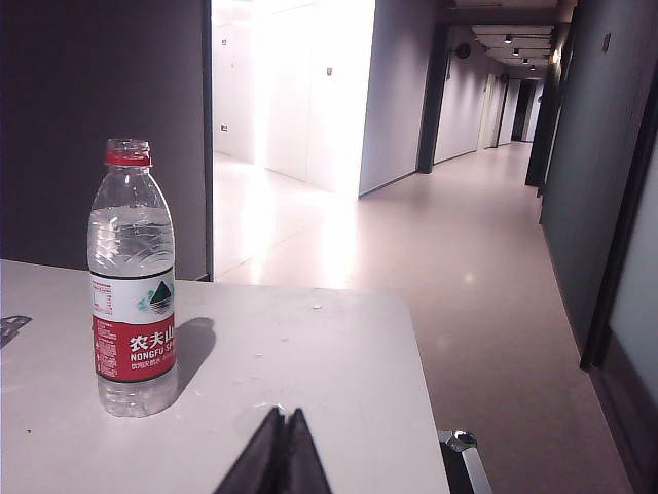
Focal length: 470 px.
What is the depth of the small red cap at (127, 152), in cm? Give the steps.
Physical size ≈ 2.2 cm
Opposite edges: (127, 165), (128, 138)
Size in the image = √((128 − 127)² + (165 − 138)²) = 27 px
Distance = focal length × physical size / size in the image = 470 × 2.2 / 27 = 38.3 cm
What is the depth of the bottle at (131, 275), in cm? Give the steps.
Physical size ≈ 23.1 cm
Opposite edges: (128, 138), (135, 416)
Size in the image = √((135 − 128)² + (416 − 138)²) = 278 px
Distance = focal length × physical size / size in the image = 470 × 23.1 / 278 = 39.1 cm
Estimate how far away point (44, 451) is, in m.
0.356
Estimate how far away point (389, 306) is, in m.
0.674
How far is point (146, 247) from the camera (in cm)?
36.5
